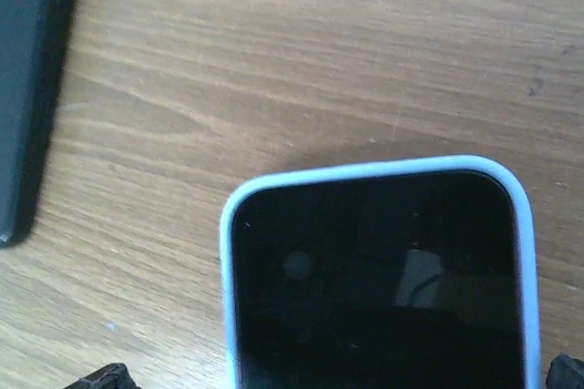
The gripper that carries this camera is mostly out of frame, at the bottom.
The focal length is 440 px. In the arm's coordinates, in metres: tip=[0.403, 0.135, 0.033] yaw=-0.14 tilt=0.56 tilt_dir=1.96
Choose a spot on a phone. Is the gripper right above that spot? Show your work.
Phone: at (380, 279)
Going straight down, the gripper lands at: (356, 373)
Error right in the picture ≈ 0.006 m
Error up in the picture ≈ 0.023 m
Picture right, in the arm's axes = (cos(yaw), sin(yaw)) = (cos(-0.14), sin(-0.14)) = (0.990, -0.140)
Picture up, in the arm's axes = (-sin(yaw), cos(yaw)) = (0.140, 0.990)
Move = error right * picture right + error up * picture up = 0.006 * (0.990, -0.140) + 0.023 * (0.140, 0.990) = (0.009, 0.022) m
Target = tip + move = (0.403, 0.135) + (0.009, 0.022) = (0.412, 0.157) m
Distance to move = sqrt(0.009^2 + 0.022^2) = 0.024 m
Lined up (within 0.02 m)? 0.024 >= 0.02, so no
